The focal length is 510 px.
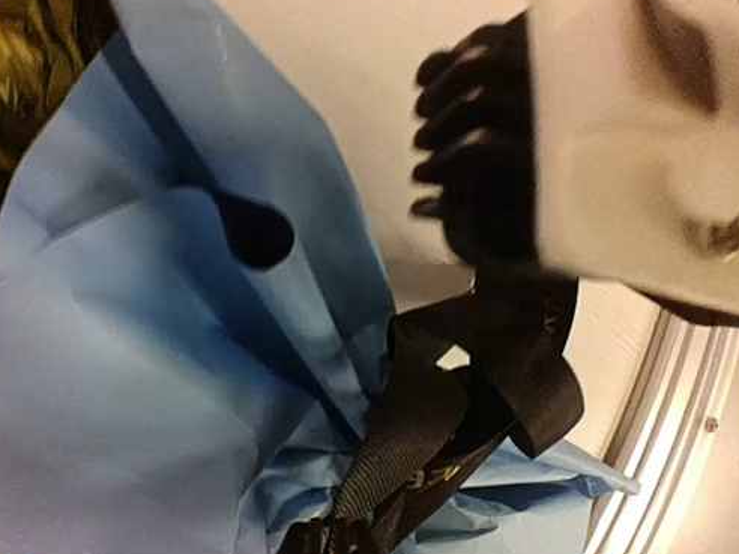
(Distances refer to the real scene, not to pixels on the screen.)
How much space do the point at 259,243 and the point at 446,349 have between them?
0.223 ft

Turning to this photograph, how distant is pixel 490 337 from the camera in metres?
0.149

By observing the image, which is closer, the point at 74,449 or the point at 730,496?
the point at 74,449

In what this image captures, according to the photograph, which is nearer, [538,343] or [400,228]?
[538,343]

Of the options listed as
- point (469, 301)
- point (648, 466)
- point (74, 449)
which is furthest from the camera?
point (648, 466)

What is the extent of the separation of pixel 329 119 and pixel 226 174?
90 mm

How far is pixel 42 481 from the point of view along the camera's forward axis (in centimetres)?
10.6

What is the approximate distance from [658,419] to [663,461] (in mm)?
31

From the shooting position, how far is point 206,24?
13.4cm

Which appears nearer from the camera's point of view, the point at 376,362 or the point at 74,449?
the point at 74,449

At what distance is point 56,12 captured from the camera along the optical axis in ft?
0.445

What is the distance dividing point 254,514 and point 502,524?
0.089 meters

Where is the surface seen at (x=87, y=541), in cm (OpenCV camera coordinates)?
(-7.9, 7.5, 11.6)

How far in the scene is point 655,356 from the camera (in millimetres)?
297

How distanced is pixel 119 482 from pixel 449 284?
0.568ft

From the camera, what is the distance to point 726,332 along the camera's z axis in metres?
0.321

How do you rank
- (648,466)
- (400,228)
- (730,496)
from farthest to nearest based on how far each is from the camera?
(730,496) > (648,466) > (400,228)

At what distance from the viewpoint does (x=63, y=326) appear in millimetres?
99

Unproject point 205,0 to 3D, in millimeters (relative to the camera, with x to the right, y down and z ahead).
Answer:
(-48, -83, 133)

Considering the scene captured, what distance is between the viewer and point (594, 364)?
28.0 centimetres

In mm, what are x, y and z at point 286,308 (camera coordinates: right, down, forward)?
(-19, 7, 115)

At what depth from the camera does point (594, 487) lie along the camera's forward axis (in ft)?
0.691

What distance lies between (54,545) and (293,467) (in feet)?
0.256
